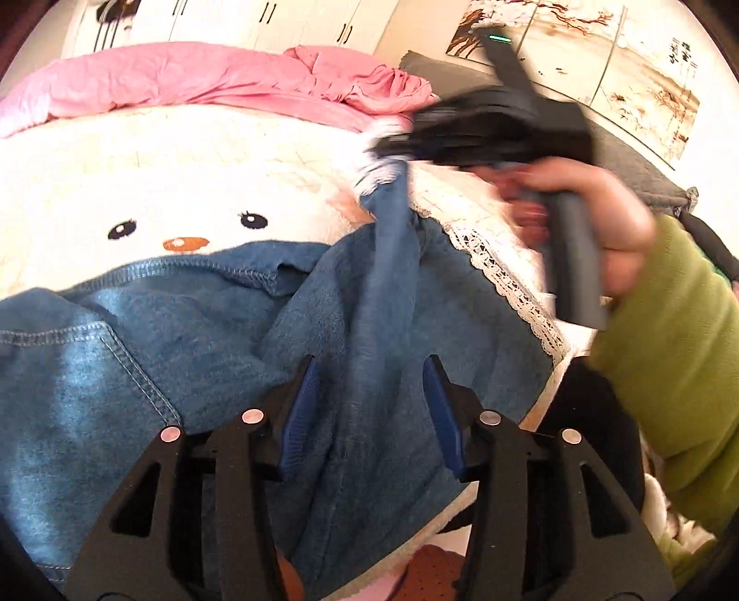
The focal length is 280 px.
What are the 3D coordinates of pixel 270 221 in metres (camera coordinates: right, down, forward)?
(-0.085, -0.063, 0.230)

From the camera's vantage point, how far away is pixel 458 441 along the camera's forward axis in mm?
68

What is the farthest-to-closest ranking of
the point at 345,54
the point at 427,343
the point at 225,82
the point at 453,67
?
the point at 453,67 > the point at 345,54 > the point at 225,82 > the point at 427,343

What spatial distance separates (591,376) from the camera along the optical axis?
25.1 cm

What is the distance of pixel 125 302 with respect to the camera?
0.308 feet

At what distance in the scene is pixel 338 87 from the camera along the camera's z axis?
686 mm

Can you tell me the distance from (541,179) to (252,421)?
187 millimetres

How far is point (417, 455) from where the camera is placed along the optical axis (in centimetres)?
12.6

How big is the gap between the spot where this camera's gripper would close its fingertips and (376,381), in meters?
0.008

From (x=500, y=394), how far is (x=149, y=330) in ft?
0.687

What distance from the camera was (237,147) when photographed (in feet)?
1.076

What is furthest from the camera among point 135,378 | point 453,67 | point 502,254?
point 453,67

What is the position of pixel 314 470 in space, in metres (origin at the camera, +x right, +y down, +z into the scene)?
(-0.022, 0.071, 0.098)

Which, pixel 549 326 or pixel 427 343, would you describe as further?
pixel 549 326

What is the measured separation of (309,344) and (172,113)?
52.5 centimetres

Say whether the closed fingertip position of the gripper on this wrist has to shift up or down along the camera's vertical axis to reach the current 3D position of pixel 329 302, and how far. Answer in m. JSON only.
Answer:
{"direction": "up", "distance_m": 0.031}

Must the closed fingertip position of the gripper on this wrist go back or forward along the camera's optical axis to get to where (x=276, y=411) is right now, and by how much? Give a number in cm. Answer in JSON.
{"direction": "back", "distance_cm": 5.2}

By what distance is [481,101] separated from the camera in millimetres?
123

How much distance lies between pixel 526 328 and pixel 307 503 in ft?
0.774

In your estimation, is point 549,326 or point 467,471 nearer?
point 467,471

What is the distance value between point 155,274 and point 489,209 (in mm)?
618

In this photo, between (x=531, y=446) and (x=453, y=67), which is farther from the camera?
(x=453, y=67)

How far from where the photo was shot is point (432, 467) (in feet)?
0.410

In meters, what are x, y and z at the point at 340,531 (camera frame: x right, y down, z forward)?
(-0.012, 0.098, 0.087)

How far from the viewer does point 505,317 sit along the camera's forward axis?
0.786 feet

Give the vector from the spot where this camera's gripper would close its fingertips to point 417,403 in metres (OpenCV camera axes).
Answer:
(0.026, 0.023, 0.013)

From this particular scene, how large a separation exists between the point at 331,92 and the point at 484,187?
1.819ft
